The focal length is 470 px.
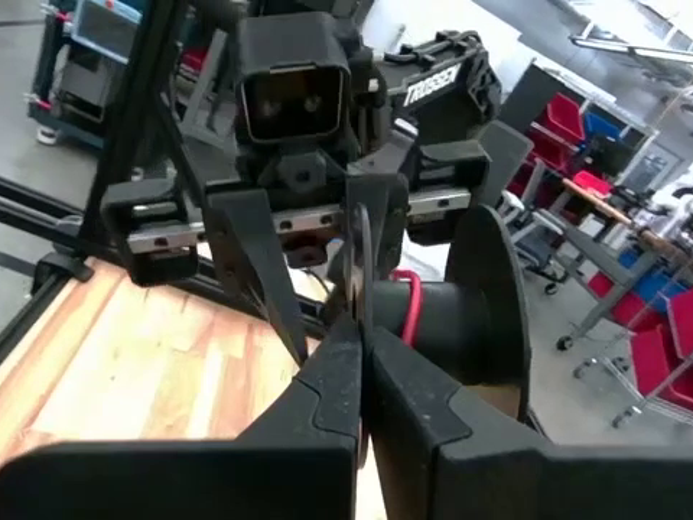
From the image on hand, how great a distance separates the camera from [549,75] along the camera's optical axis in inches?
170.96

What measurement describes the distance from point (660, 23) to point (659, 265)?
8.622 ft

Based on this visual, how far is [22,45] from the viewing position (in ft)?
10.05

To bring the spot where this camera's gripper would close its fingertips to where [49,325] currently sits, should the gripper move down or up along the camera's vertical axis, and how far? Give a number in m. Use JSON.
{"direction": "down", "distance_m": 0.051}

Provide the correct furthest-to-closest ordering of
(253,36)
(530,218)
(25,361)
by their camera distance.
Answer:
1. (530,218)
2. (25,361)
3. (253,36)

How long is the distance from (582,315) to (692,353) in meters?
1.49

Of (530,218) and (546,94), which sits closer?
(530,218)

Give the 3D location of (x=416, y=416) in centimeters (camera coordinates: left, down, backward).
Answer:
(-1.0, 2.2, -6.7)

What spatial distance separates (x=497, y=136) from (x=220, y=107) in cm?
178.8

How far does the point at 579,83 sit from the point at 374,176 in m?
5.34

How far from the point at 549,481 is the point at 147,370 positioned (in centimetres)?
52.2

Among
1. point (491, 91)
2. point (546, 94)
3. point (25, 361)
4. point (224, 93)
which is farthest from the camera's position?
point (546, 94)

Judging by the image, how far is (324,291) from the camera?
2.635 ft

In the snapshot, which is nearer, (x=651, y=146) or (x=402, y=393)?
(x=402, y=393)

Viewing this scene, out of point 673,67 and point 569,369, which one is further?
point 673,67

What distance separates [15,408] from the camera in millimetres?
387

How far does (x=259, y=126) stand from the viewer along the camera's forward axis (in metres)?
0.21

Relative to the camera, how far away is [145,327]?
543 millimetres

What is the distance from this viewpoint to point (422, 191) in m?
0.24

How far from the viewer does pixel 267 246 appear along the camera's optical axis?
0.20 m

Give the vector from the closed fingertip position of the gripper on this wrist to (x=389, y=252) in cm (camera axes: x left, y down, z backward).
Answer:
(-1.6, -2.3, -11.9)

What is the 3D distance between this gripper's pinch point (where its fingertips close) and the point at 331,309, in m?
0.60

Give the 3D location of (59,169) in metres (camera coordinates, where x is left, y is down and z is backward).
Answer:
(1.327, -0.418, -2.073)

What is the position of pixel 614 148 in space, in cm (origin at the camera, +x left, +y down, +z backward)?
(-235.9, -98.9, -425.5)

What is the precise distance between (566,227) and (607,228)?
0.41m

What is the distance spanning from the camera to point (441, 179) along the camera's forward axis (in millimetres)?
241

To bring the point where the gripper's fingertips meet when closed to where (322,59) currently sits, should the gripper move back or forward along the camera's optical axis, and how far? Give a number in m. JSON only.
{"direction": "forward", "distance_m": 0.079}
